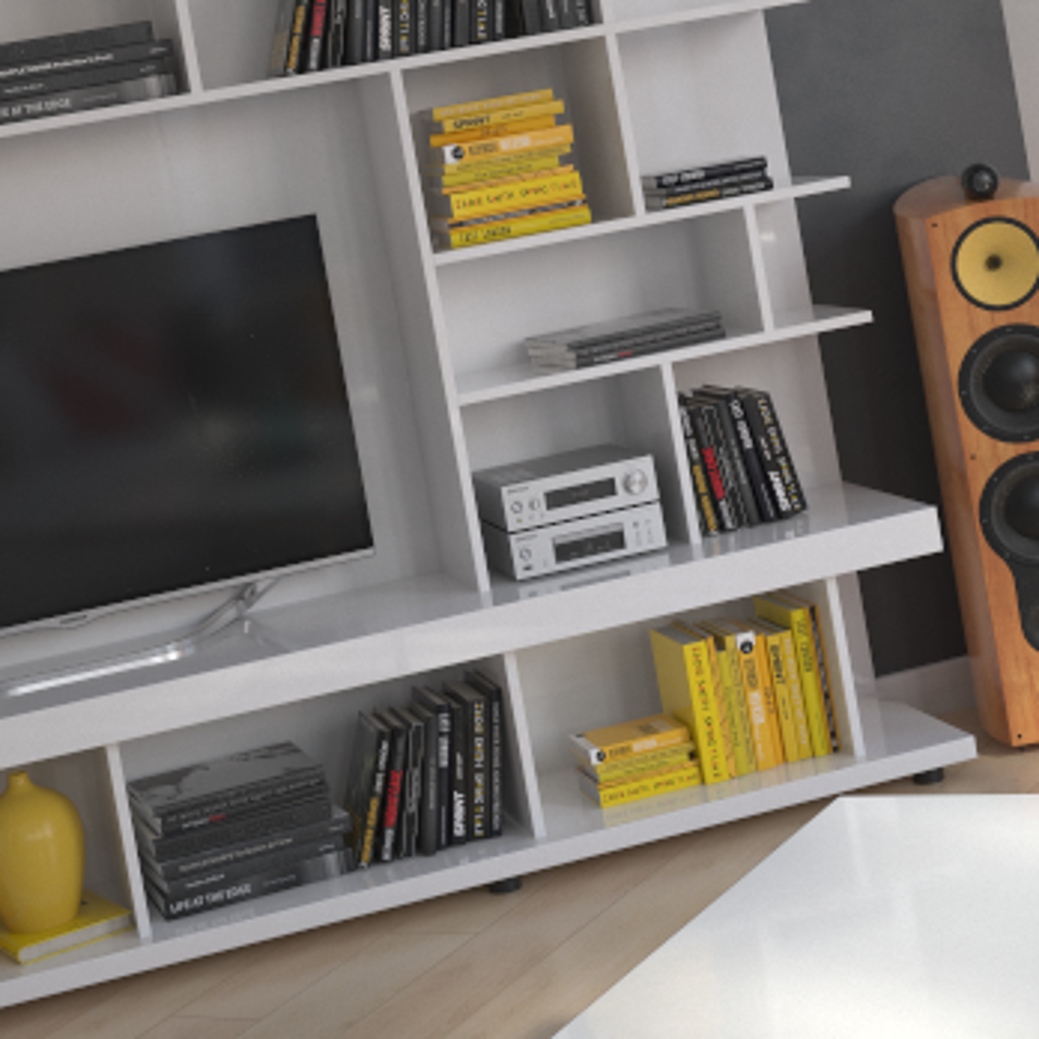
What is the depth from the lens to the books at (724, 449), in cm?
491.5
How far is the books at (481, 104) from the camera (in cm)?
488.1
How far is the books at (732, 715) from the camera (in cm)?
482.4
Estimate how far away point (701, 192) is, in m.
4.89
